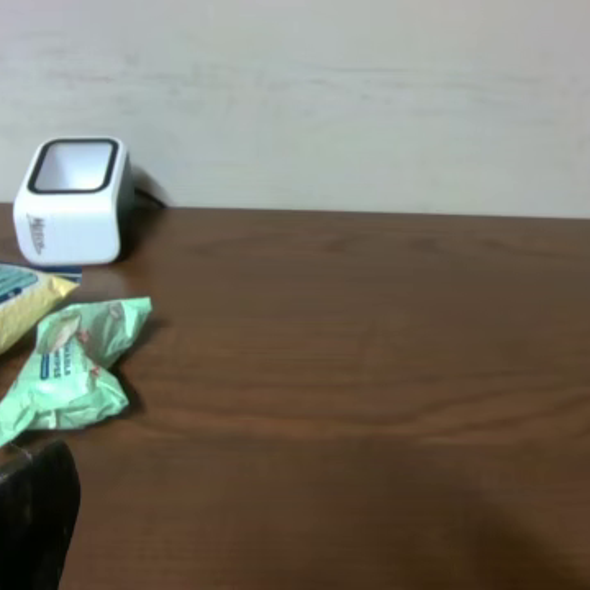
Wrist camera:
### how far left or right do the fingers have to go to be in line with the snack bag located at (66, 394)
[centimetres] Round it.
left 16

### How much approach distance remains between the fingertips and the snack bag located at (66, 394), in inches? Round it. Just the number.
7

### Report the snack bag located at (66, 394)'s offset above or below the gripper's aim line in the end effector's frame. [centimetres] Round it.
down 11

